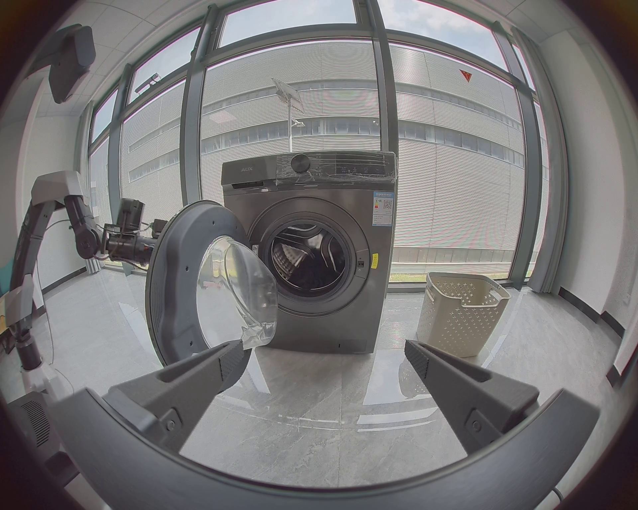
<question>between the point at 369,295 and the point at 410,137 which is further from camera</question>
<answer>The point at 410,137.</answer>
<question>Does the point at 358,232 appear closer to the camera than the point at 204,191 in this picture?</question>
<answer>Yep.</answer>
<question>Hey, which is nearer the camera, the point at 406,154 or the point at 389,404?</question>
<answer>The point at 389,404.</answer>
